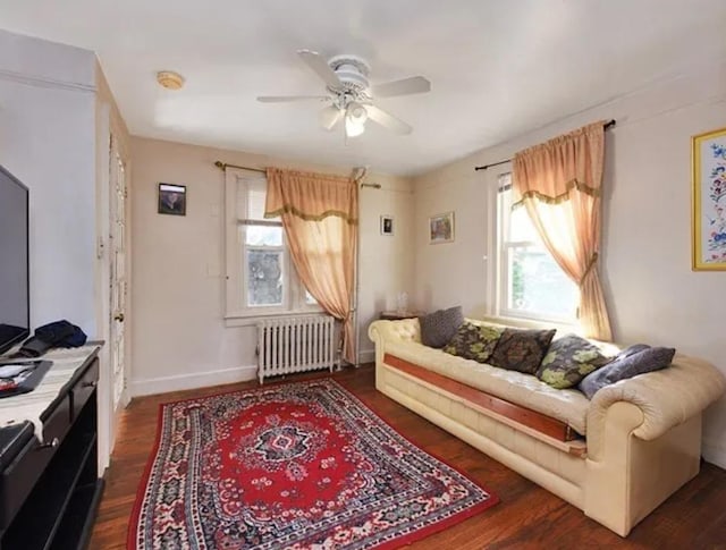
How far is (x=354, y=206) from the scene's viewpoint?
4234mm

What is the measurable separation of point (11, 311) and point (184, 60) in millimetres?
1586

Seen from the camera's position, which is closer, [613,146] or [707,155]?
[707,155]

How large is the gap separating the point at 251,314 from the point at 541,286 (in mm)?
2881

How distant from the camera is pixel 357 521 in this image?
1707mm

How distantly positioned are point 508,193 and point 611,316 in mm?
1451

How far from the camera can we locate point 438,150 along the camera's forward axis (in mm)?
3670

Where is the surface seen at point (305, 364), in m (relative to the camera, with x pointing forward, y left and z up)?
(3.95, 0.64, -1.00)

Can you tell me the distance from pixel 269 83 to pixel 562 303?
9.25 feet

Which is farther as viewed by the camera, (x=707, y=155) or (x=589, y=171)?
(x=589, y=171)

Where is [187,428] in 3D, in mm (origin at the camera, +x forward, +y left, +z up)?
(2678, 1319, -1152)

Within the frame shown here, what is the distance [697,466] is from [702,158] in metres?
1.85

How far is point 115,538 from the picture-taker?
1610 mm

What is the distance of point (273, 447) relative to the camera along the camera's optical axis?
2391 mm

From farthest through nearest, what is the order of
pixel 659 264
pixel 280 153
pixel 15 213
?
pixel 280 153, pixel 659 264, pixel 15 213

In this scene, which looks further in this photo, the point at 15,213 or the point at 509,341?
the point at 509,341

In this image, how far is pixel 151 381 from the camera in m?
3.37

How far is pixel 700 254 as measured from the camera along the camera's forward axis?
2203 mm

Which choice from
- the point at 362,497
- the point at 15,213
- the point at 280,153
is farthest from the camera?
the point at 280,153

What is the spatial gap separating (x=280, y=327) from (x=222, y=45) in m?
2.59

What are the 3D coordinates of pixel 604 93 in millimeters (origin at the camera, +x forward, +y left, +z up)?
(2484, -1683, 1267)

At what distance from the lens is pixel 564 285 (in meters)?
2.99

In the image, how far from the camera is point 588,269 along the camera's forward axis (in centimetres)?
266
